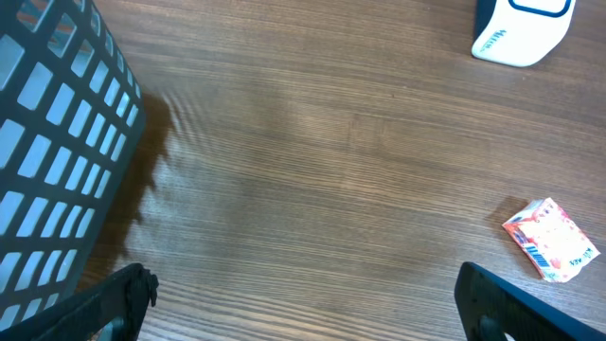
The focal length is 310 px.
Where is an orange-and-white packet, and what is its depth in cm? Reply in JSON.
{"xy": [556, 245], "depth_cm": 30.8}
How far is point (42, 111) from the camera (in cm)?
18.1
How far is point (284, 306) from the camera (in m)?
0.306
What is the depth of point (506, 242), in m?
0.340
